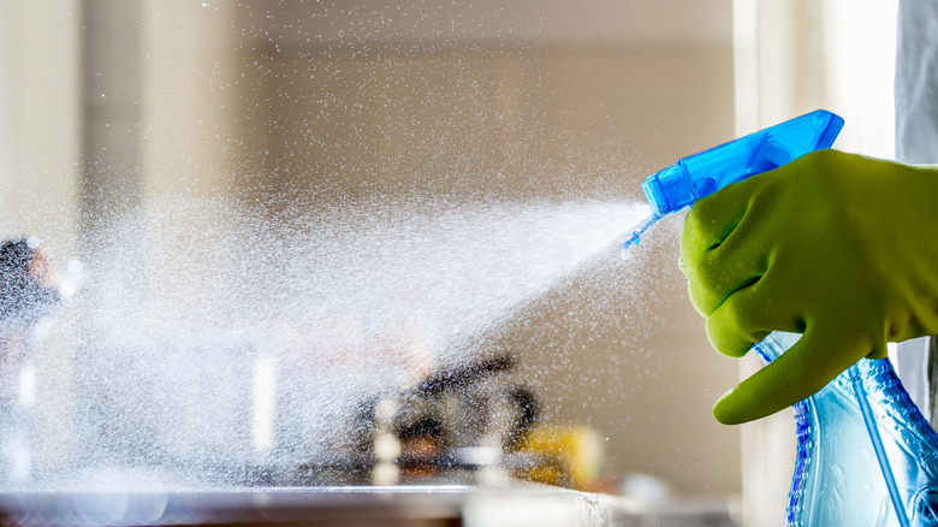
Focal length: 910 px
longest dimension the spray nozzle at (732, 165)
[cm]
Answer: 10.5 cm.
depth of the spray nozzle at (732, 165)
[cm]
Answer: 38.0 cm.
